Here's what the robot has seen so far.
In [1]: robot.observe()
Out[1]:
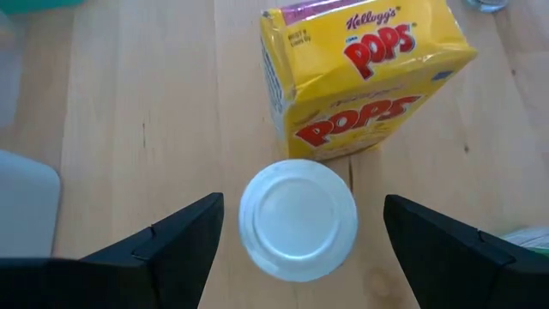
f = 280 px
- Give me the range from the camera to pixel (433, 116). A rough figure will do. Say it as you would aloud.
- Twenty-one centimetres
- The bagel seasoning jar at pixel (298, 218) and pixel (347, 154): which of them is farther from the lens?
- Pixel (347, 154)
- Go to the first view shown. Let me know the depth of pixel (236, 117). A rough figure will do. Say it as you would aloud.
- Twenty-three centimetres
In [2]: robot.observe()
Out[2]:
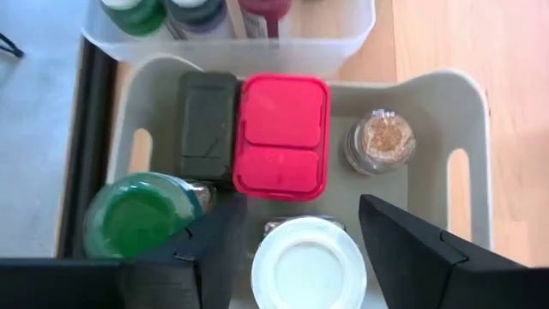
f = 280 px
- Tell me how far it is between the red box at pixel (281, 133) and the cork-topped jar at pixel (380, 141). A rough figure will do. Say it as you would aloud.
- Six centimetres
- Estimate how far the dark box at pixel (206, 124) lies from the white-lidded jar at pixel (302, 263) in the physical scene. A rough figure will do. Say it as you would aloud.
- Eight centimetres
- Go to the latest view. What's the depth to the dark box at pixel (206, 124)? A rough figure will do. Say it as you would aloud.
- Fourteen centimetres
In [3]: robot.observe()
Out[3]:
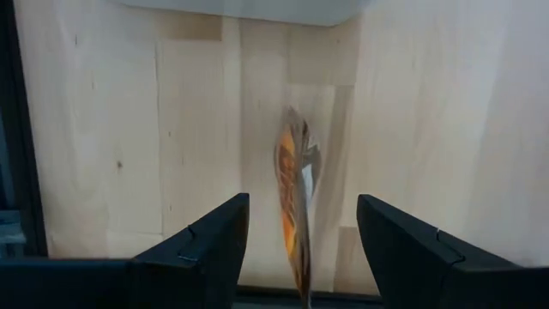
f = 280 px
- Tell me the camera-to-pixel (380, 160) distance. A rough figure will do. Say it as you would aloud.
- Twenty centimetres
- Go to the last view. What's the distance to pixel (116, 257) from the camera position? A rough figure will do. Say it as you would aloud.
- Twenty-three centimetres
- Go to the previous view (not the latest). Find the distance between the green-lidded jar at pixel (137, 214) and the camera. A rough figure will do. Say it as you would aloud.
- Eleven centimetres
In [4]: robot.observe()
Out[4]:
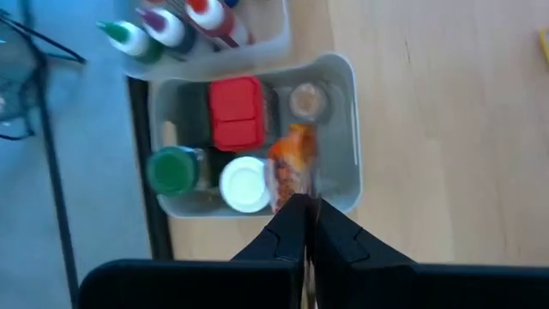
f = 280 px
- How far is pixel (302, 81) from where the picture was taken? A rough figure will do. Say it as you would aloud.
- Thirty centimetres
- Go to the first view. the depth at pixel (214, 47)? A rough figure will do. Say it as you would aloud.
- Twenty-five centimetres
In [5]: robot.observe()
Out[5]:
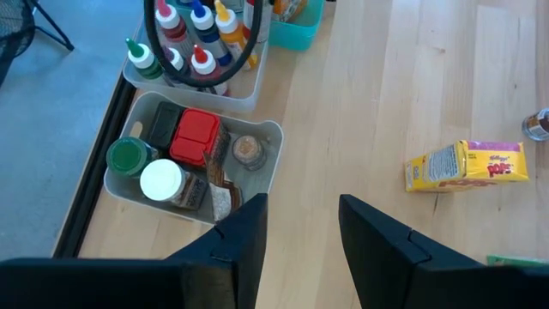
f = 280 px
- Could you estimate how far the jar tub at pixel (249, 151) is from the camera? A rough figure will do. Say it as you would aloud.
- Thirty-five centimetres
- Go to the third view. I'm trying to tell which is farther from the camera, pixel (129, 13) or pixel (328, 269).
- Pixel (328, 269)
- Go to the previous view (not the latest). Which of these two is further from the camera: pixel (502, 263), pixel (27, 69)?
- Pixel (27, 69)
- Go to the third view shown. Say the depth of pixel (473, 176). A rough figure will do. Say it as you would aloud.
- Twenty centimetres
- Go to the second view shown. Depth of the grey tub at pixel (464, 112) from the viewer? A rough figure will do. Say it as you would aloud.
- Fifteen centimetres
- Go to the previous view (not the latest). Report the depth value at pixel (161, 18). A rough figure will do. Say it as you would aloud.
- Twenty-five centimetres
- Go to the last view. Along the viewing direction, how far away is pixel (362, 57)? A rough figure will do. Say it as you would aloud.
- Forty-five centimetres
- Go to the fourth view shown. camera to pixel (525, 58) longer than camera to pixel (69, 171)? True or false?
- False
